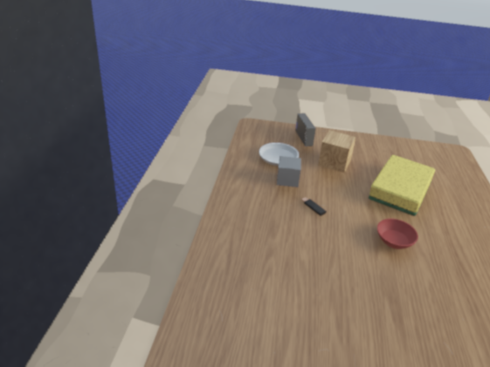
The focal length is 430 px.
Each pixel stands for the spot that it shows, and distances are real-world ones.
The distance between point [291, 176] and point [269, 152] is 96 mm.
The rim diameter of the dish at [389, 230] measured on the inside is 48 mm.
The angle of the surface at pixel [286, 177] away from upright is 0 degrees.
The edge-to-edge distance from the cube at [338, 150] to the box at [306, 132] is 27 mm.
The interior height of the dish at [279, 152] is 7 mm.
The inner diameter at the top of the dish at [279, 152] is 58 mm.
